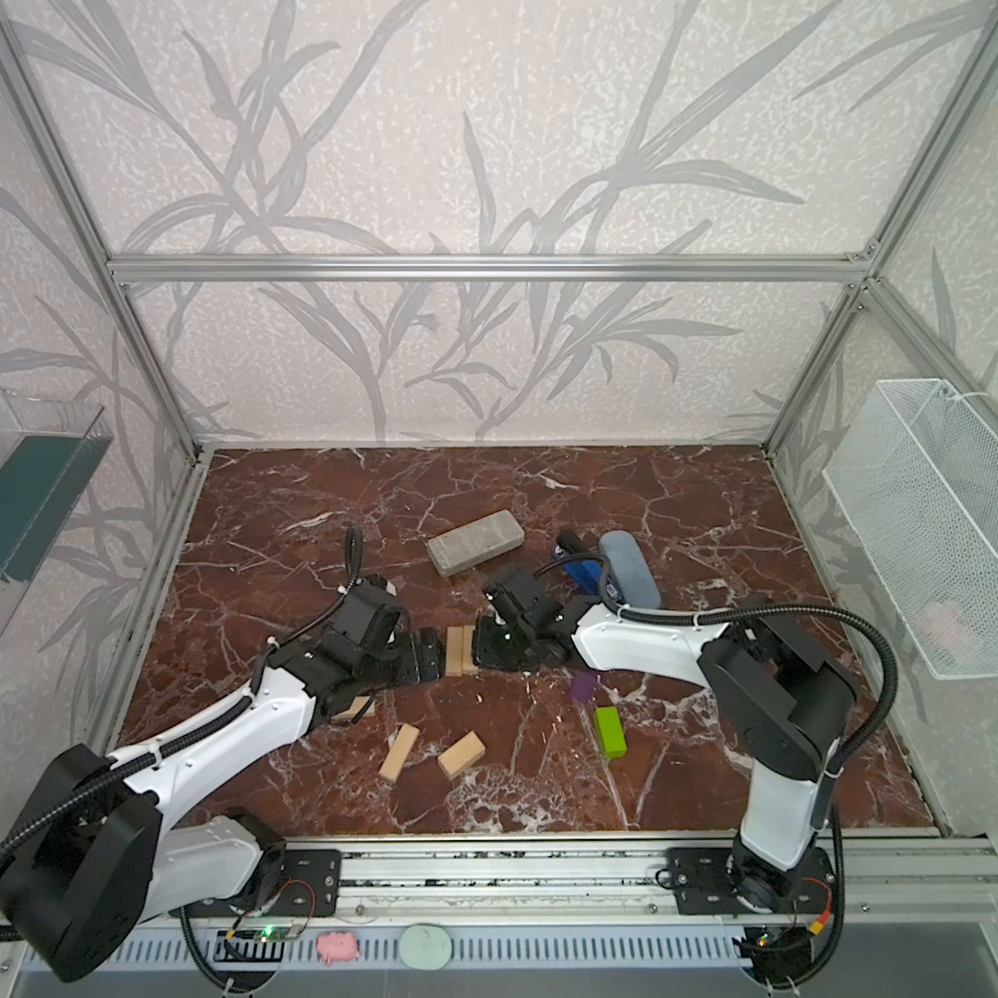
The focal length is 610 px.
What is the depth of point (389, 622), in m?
0.689
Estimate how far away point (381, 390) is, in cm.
118.2
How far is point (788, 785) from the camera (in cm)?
54.4
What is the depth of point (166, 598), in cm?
102.2
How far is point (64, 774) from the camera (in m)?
0.434
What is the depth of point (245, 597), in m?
1.024
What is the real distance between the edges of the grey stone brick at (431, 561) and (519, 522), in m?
0.171
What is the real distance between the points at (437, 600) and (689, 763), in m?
0.443
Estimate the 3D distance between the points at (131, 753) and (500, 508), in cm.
76.9
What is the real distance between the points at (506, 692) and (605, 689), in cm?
14.8
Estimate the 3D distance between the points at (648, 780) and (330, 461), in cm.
79.0
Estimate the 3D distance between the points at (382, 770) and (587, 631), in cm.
37.5
